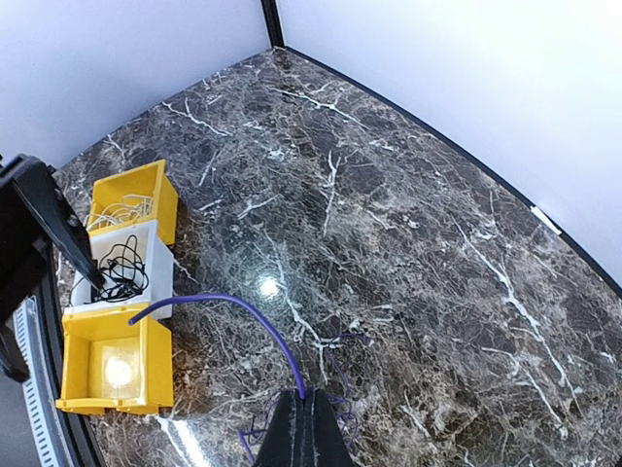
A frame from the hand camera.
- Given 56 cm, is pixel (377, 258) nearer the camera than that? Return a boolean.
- True
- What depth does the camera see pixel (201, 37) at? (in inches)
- 29 in
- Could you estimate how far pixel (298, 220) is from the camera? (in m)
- 0.48 m
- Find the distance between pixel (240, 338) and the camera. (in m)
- 0.39 m
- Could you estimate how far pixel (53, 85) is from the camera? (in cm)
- 58 cm
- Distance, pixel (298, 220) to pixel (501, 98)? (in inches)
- 14 in
